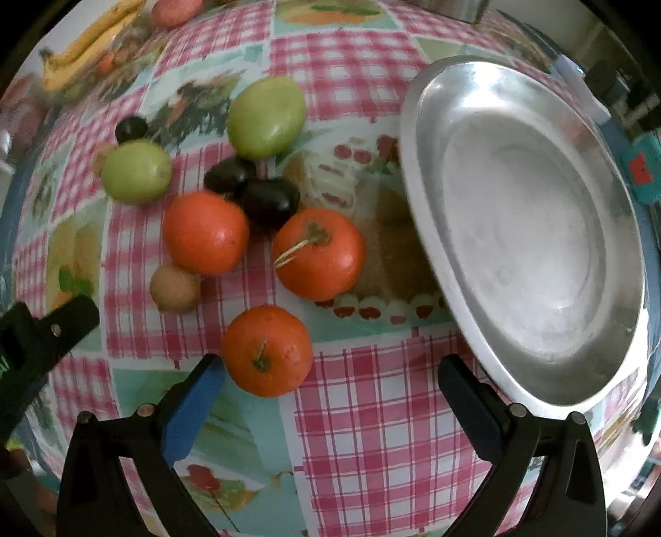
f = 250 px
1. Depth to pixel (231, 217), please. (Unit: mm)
95 mm.
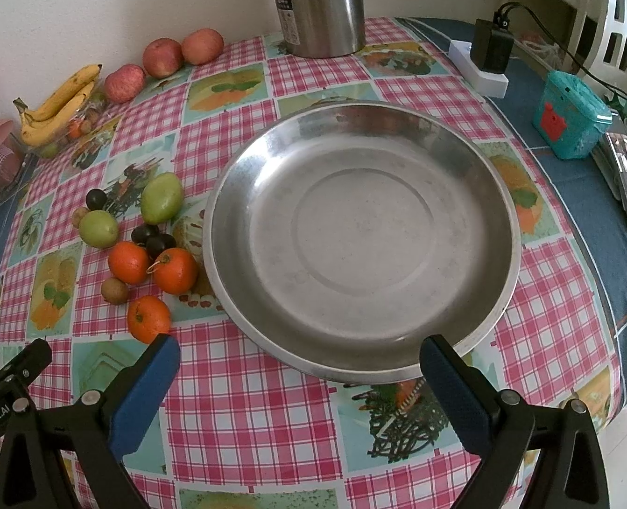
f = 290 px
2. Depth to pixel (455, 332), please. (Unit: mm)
160 mm.
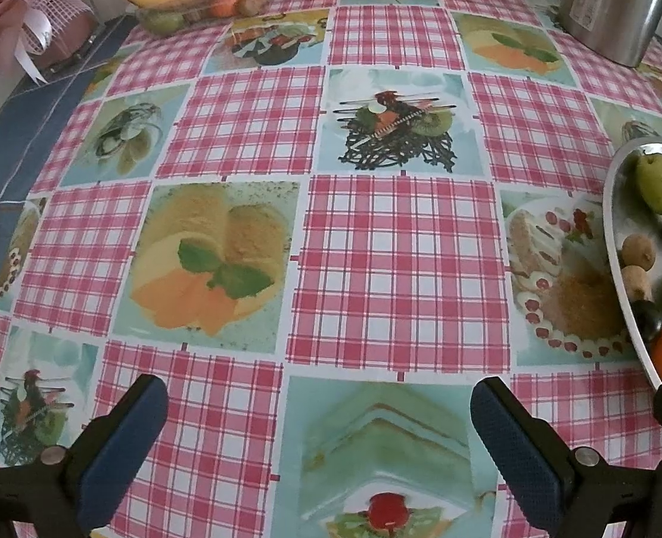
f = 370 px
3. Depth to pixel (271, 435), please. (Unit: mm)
176 mm.
